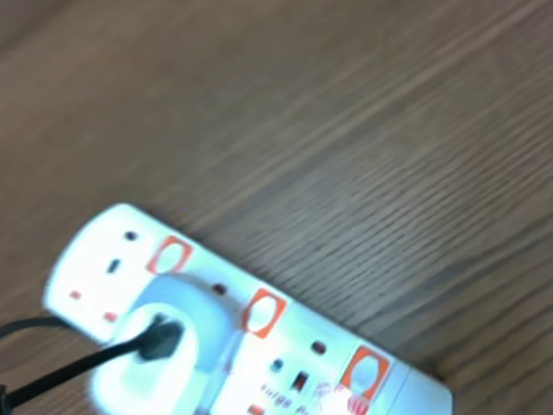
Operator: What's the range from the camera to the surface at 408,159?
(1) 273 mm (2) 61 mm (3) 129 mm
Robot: 1
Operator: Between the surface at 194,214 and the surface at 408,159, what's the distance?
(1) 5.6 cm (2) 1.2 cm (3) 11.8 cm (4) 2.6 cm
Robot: 3
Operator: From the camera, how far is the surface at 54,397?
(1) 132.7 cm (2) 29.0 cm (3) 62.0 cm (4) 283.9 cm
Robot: 2
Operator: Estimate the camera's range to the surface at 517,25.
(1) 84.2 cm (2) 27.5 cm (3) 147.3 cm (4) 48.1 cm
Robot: 2
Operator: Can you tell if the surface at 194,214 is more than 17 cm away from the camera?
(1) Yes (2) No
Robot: 1
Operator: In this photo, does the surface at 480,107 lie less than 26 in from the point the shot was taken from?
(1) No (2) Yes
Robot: 2
